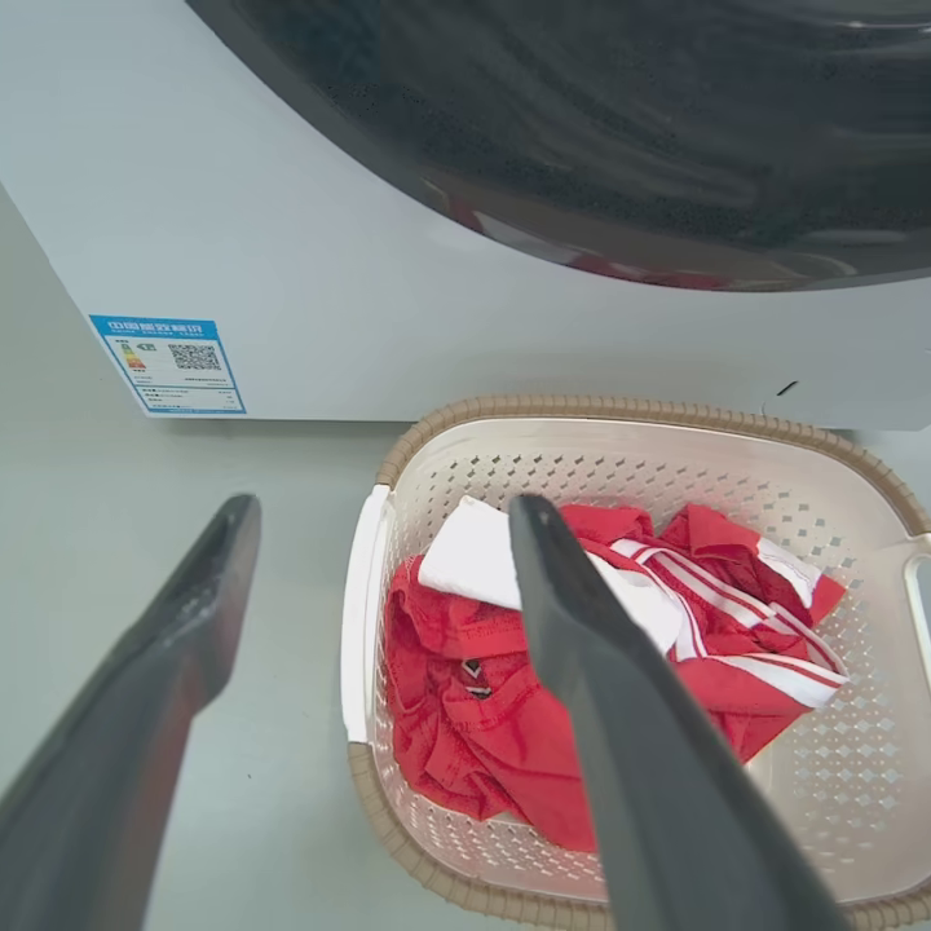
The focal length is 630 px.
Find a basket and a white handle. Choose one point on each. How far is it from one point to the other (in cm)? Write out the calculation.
Basket: pixel (882, 797), depth: about 31.0 cm
White handle: pixel (360, 616), depth: about 28.4 cm
Difference in the image plane: about 28.2 cm
Depth difference = 31.0 - 28.4 = 2.6 cm
Distance = sqrt(difference in the image plane^2 + depth difference^2) = sqrt(28.2^2 + 2.6^2) = 28.3 cm
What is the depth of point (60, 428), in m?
0.486
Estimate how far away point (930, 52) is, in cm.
20.5
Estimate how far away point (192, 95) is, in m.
0.236
